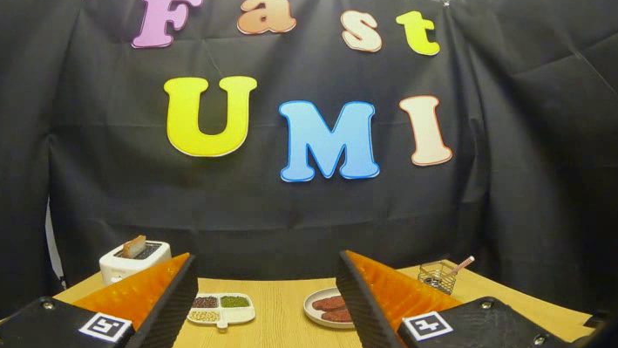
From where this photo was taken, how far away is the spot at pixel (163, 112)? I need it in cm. 77.0 centimeters
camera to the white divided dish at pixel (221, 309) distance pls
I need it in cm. 54.2 centimeters
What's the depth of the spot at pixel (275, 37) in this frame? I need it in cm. 83.9 centimeters
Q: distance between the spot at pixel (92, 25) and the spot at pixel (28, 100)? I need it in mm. 416 millimeters
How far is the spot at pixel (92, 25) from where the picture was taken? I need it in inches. 27.1 inches
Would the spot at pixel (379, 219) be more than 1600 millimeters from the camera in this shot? no
